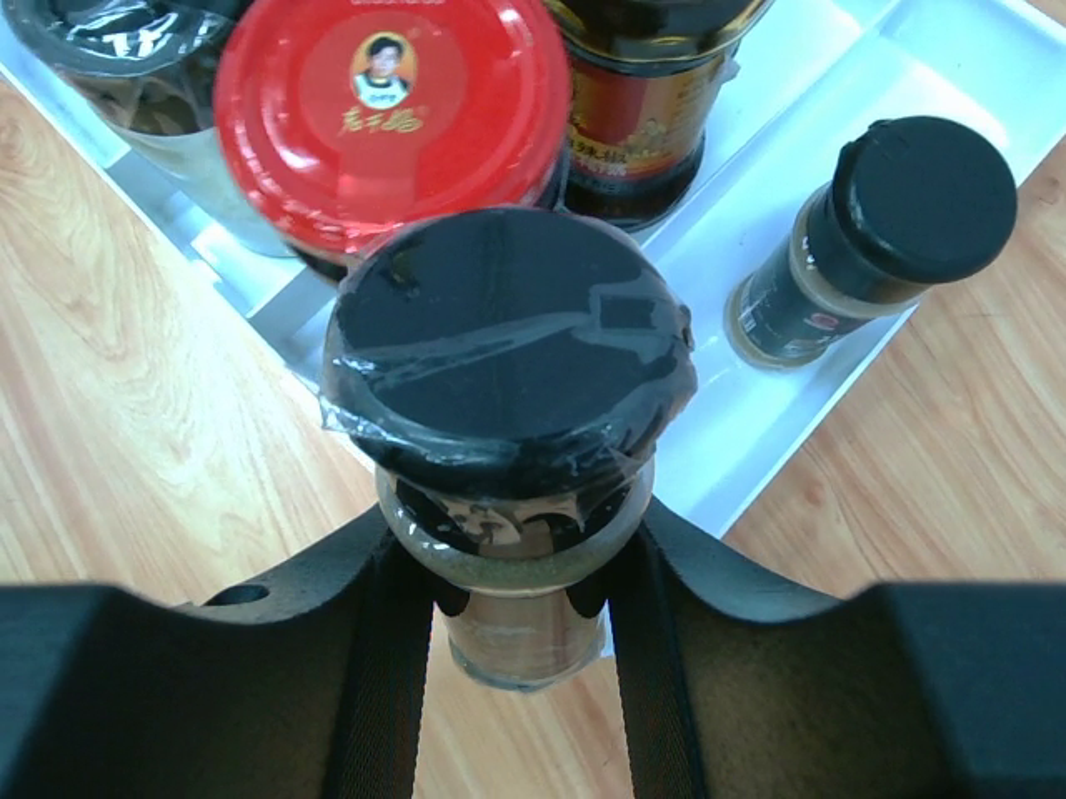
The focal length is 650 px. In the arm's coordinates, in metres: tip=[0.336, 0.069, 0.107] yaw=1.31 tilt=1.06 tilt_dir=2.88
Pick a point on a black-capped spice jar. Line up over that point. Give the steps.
Black-capped spice jar: at (508, 357)
Spot straight below the gripper: (521, 484)
Offset right in the image ≈ -0.001 m
Offset up in the image ≈ 0.008 m
Image right, in the arm's axes = (cos(yaw), sin(yaw)) = (cos(1.31), sin(1.31)) = (0.258, 0.966)
Image up, in the arm's axes = (-sin(yaw), cos(yaw)) = (-0.966, 0.258)
Move = offset right × image right + offset up × image up = -0.001 × (0.258, 0.966) + 0.008 × (-0.966, 0.258) = (-0.008, 0.001) m
New position = tip + move = (0.336, 0.069) + (-0.008, 0.001) = (0.328, 0.070) m
Length of the move = √((-0.008)² + 0.001²) = 0.008 m
Lined up before the move (within 0.02 m)? 0.008 < 0.02, so yes
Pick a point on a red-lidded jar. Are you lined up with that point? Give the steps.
Red-lidded jar: at (408, 117)
Spot straight below the gripper: (521, 484)
Offset right in the image ≈ -0.019 m
Offset up in the image ≈ 0.061 m
Image right, in the arm's axes = (cos(yaw), sin(yaw)) = (cos(1.31), sin(1.31)) = (0.258, 0.966)
Image up, in the arm's axes = (-sin(yaw), cos(yaw)) = (-0.966, 0.258)
Move = offset right × image right + offset up × image up = -0.019 × (0.258, 0.966) + 0.061 × (-0.966, 0.258) = (-0.064, -0.003) m
New position = tip + move = (0.336, 0.069) + (-0.064, -0.003) = (0.272, 0.066) m
Length of the move = √((-0.064)² + (-0.003)²) = 0.064 m
Lined up (within 0.02 m)? 0.064 ≥ 0.02, so no
